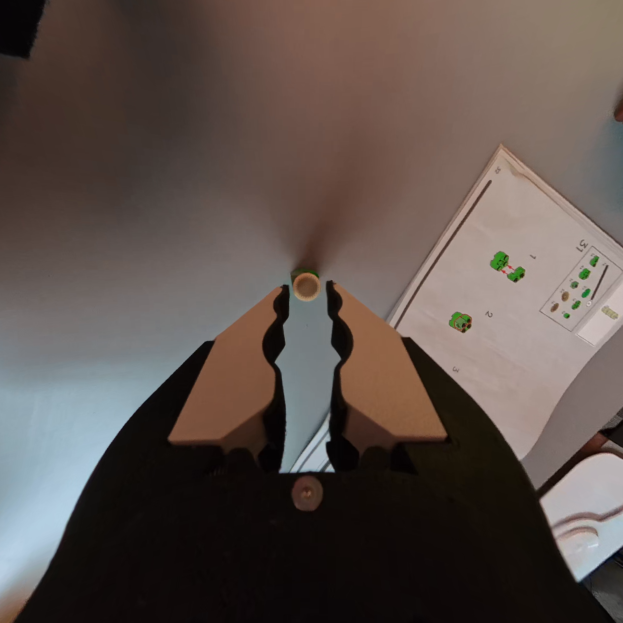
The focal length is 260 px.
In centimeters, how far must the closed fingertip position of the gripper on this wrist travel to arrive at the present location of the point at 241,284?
4.4

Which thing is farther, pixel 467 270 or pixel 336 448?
pixel 336 448

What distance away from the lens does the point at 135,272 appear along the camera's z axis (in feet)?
0.507

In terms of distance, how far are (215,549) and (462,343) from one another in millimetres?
198

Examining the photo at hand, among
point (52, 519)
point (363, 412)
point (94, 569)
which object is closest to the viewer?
point (94, 569)

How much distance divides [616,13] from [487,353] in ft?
0.672

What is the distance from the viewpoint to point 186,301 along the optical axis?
0.537ft

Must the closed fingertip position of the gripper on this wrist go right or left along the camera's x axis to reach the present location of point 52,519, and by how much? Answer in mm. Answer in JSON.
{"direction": "left", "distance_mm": 201}

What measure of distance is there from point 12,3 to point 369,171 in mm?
140

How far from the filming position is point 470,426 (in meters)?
0.066

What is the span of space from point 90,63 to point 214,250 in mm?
98

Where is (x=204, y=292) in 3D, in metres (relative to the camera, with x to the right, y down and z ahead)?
(-0.067, -0.012, 0.163)

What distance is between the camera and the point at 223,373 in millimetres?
82

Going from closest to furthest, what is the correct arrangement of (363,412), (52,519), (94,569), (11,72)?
(94,569)
(363,412)
(11,72)
(52,519)

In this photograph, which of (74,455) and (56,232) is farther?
(74,455)

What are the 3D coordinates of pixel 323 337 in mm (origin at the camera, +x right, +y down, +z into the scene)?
(9, 18, 183)

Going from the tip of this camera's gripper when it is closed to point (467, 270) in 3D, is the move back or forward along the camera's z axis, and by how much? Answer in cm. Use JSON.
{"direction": "forward", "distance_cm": 2.6}

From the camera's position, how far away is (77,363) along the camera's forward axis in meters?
0.167

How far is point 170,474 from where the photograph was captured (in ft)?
0.186

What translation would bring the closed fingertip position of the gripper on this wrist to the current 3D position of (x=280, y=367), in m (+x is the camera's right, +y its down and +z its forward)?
(-0.021, 0.053, 0.033)

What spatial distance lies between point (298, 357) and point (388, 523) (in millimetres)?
142

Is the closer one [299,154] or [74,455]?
[299,154]

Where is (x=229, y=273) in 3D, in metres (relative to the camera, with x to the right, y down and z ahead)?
(-0.050, -0.023, 0.162)

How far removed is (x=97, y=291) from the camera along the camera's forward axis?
155mm

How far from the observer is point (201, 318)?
16.8 cm

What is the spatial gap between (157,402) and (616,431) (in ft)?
1.279

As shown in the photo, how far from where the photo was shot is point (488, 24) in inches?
5.38
